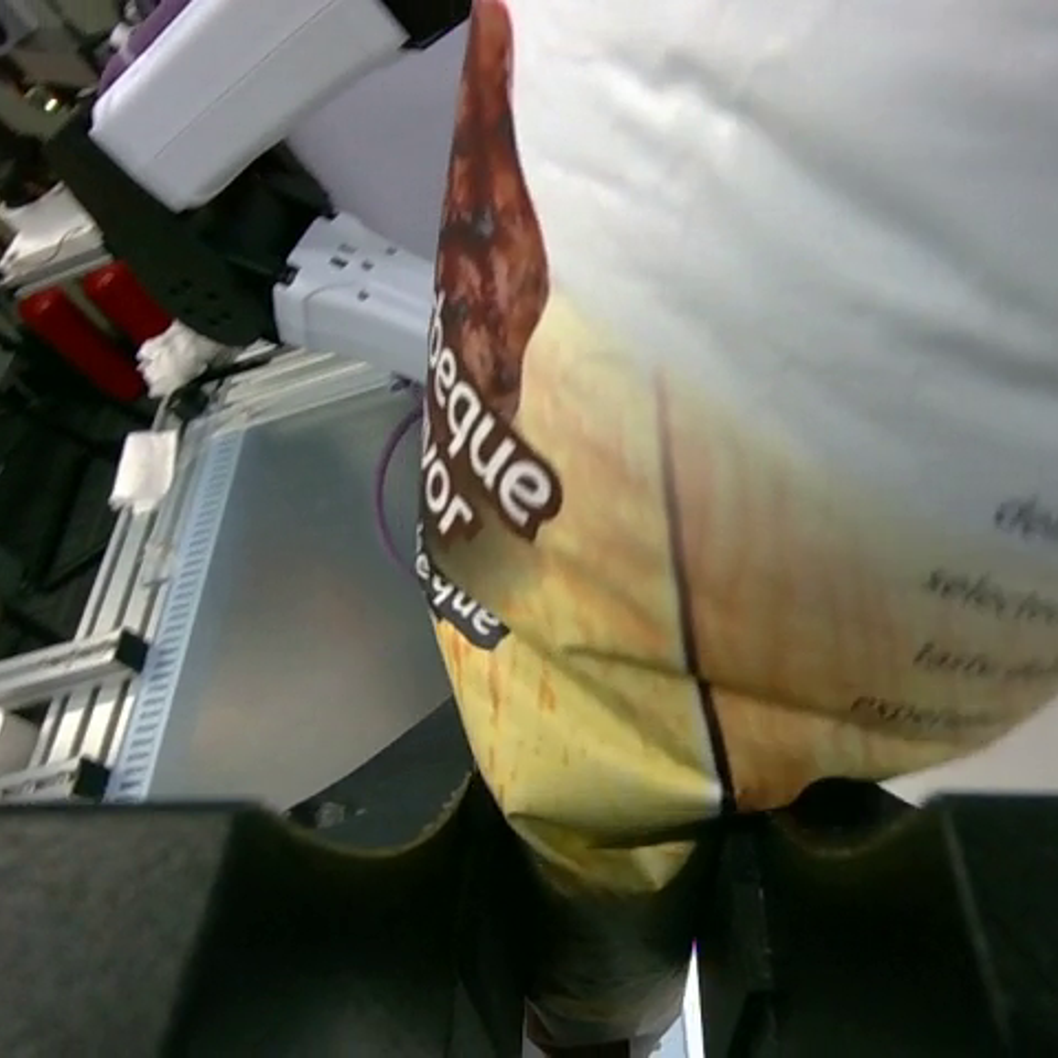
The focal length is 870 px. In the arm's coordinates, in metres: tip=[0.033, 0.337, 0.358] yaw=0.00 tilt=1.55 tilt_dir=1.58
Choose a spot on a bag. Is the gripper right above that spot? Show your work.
Bag: at (869, 364)
Going straight down, the gripper lands at: (842, 1010)
Error right in the image ≈ 0.046 m
Error up in the image ≈ -0.032 m (as if seen from straight overhead; perspective puts the point's pixel above the landing spot)
Image right, in the arm's axes = (cos(yaw), sin(yaw)) = (cos(0.00), sin(0.00)) = (1.000, 0.000)
Image up, in the arm's axes = (-sin(yaw), cos(yaw)) = (0.000, 1.000)
Move = error right × image right + error up × image up = 0.046 × (1.000, 0.000) + (-0.032) × (0.000, 1.000) = (0.046, -0.032) m
Goal = tip + move = (0.033, 0.337) + (0.046, -0.032) = (0.079, 0.305) m
Distance to move = √(0.046² + (-0.032)²) = 0.056 m
Lined up (within 0.02 m)? 0.056 ≥ 0.02, so no
